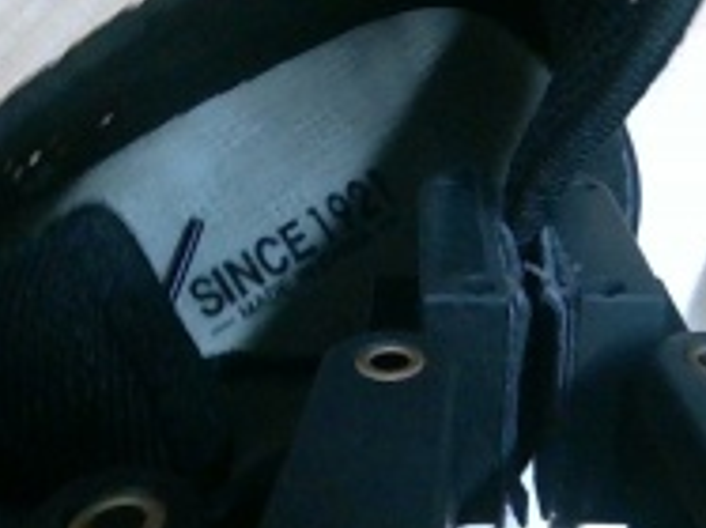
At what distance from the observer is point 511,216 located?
0.313 ft

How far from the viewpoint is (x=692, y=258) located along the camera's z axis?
0.600ft

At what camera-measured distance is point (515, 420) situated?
8.3 centimetres

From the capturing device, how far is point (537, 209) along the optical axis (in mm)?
95

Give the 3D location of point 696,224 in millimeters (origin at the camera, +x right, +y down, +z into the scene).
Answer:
(80, -9, 185)

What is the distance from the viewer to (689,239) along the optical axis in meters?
0.184

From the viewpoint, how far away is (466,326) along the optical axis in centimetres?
8.0

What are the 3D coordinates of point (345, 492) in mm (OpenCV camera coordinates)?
(0, 16, 60)

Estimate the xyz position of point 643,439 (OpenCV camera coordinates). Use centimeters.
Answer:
(2.7, 1.6, 7.5)

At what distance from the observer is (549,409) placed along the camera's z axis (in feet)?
0.268

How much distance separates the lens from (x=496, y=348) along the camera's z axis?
8.0 cm

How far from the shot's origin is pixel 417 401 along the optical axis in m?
0.069
